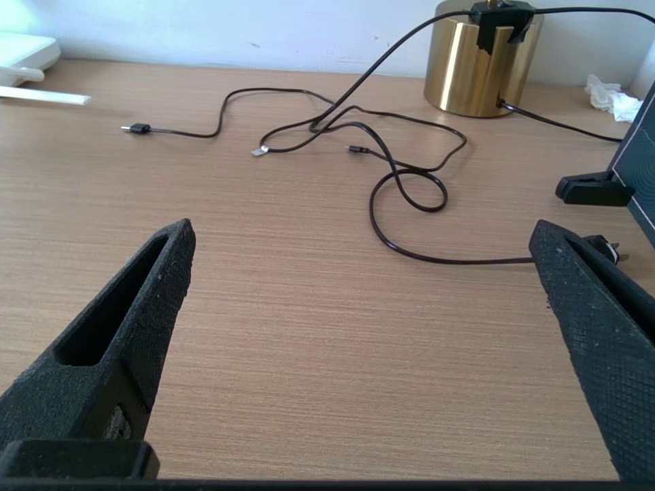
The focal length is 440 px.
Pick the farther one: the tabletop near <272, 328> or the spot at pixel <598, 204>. spot at pixel <598, 204>
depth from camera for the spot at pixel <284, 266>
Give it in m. 0.358
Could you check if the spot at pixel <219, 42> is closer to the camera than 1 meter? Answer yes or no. Yes
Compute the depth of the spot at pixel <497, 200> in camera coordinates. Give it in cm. 42.8
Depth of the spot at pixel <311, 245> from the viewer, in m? 0.375
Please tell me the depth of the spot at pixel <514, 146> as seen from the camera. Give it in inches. 19.6
